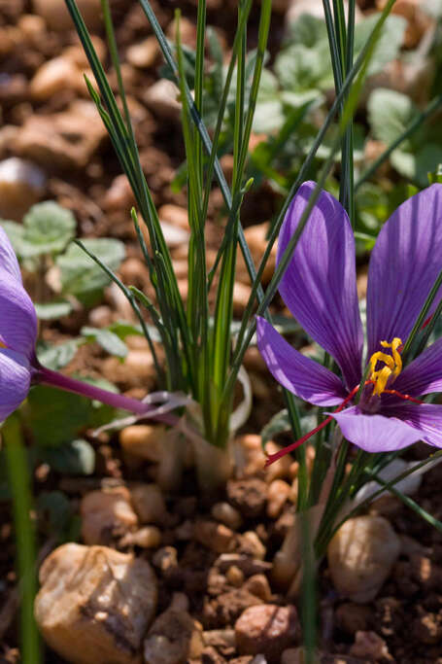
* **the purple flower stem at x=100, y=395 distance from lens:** 0.249 m
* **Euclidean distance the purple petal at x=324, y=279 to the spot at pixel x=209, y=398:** 0.043 m
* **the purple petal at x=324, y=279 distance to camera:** 0.229 m
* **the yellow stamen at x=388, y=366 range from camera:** 0.231 m
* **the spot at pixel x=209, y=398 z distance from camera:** 0.257 m
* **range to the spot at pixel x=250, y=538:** 0.281 m
